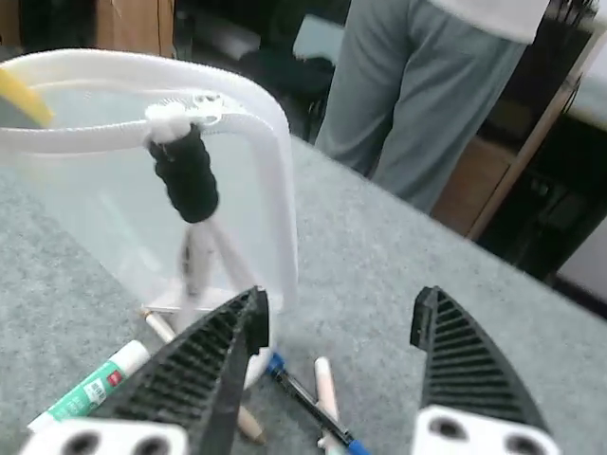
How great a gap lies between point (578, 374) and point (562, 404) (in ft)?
0.164

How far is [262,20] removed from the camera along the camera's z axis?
201.6 centimetres

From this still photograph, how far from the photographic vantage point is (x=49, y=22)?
64.28 inches

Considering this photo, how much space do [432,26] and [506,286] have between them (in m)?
0.480

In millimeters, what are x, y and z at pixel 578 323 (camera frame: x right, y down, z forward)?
(309, 111, 475)

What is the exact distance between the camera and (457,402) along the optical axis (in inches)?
3.26

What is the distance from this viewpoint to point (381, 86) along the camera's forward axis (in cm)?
89.2

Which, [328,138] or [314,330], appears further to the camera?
[328,138]

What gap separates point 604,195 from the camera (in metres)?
1.345

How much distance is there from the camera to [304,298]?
398 millimetres

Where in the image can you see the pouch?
(124, 190)

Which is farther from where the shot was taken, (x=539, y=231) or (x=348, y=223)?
(x=539, y=231)

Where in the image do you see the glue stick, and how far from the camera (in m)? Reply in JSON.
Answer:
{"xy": [90, 389], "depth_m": 0.285}

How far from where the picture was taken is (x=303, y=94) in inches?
68.03

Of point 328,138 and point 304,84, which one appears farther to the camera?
point 304,84

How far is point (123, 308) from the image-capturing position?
34.2 cm

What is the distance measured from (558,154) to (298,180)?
1.148m

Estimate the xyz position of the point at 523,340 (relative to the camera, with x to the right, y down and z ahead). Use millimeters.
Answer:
(225, 118, 430)

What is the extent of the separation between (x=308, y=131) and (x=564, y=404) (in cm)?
155.8
